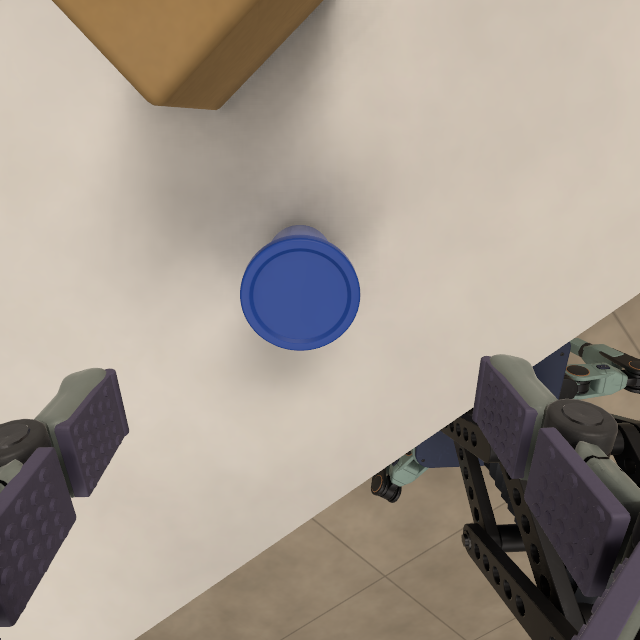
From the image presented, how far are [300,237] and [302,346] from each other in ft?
0.201

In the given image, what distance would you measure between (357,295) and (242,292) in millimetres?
61

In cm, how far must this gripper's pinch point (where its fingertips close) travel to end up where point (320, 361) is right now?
21.2

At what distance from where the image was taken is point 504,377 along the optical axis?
123mm

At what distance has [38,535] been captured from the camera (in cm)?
9.3

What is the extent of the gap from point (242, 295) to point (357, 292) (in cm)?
6.1

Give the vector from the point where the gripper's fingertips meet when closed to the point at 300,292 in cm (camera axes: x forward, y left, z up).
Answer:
(10.4, 0.5, 3.7)

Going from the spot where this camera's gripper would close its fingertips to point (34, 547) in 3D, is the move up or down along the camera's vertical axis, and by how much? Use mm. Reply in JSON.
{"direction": "down", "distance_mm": 24}

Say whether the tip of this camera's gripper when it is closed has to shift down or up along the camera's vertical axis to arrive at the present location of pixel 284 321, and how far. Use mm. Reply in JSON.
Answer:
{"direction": "up", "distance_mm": 21}

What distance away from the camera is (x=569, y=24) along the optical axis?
265 millimetres

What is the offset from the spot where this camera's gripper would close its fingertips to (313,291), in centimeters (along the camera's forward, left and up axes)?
(10.4, -0.2, 3.7)

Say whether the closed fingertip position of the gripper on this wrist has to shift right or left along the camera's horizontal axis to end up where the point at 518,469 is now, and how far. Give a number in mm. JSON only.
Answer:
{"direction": "right", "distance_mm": 57}

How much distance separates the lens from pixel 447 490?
1.482 meters

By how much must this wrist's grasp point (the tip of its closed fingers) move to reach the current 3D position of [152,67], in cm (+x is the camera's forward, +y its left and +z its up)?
(1.4, 5.1, 10.6)

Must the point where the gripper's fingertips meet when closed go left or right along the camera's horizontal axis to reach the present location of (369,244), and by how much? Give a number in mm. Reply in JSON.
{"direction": "right", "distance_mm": 40}

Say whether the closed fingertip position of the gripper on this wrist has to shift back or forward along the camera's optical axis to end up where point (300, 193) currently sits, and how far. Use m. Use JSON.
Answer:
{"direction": "forward", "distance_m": 0.159}

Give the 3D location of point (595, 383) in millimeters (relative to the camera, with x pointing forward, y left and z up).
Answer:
(1031, -626, -144)

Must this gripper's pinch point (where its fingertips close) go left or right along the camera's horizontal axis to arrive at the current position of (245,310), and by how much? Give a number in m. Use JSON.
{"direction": "left", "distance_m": 0.034}

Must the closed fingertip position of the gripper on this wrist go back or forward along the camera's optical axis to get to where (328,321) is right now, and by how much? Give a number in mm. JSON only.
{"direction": "forward", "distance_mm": 112}

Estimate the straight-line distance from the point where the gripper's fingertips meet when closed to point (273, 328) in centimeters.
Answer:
11.5
